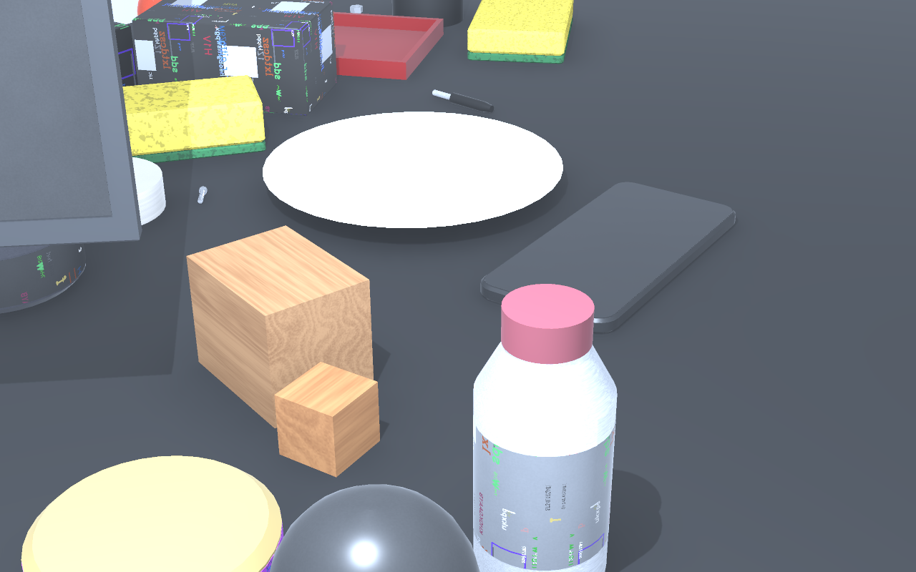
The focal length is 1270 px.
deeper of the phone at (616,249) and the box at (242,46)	box
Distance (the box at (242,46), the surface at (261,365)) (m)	0.382
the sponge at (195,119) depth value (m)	0.784
